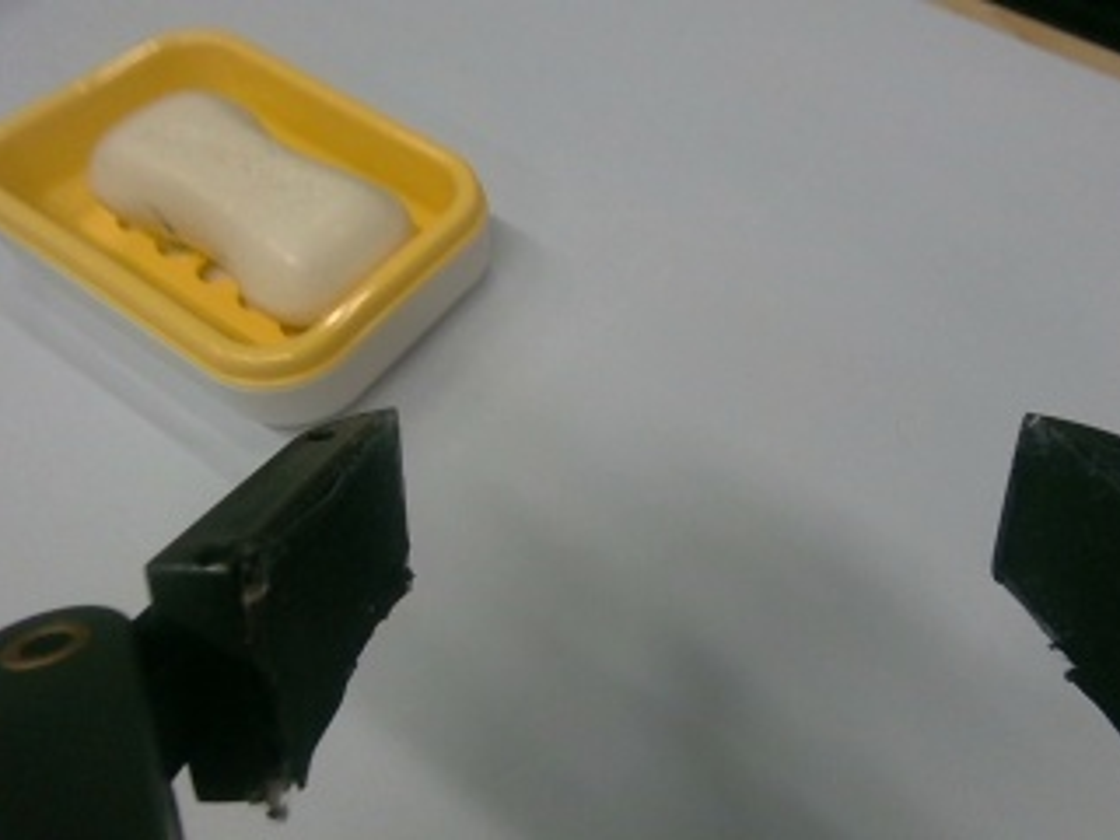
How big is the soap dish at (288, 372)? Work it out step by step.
Real size ≈ 13.2 cm
Edges: (51, 97), (422, 329)
Size in the image = sqrt((422 - 51)^2 + (329 - 97)^2) = 438 px
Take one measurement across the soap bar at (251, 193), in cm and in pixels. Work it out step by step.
Real size ≈ 3.8 cm
Edges: (210, 256), (283, 145)
Size in the image = sqrt((283 - 210)^2 + (256 - 145)^2) = 133 px
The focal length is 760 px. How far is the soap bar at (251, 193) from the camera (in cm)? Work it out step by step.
Depth = focal length * real size / size in the image = 760 * 3.8 / 133 = 21.7 cm
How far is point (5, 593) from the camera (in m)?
0.18
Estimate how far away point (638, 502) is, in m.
0.21
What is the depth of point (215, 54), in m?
0.24
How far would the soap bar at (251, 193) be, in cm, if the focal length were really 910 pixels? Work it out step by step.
Depth = focal length * real size / size in the image = 910 * 3.8 / 133 = 26.0 cm
